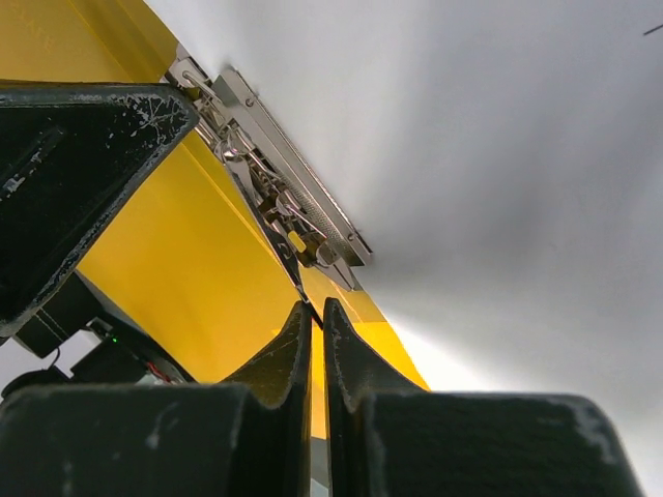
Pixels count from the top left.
How far off is the metal clip at 290,196 from whoever took this picture? approx. 135 mm
In terms of depth, which comes first from the camera: the surface at 661,204 or the surface at 74,237? the surface at 661,204
Distance of the surface at 644,304 from the lens? approx. 90 mm
the surface at 155,281 vs the surface at 588,330, which is further away the surface at 155,281
Am I right that the surface at 167,325 is closer to the camera than the surface at 426,66, or not? no
Next, the distance between the metal clip at 290,196 and the surface at 426,66. approx. 64 mm
distance the surface at 644,304 and the surface at 74,237 approx. 150 mm
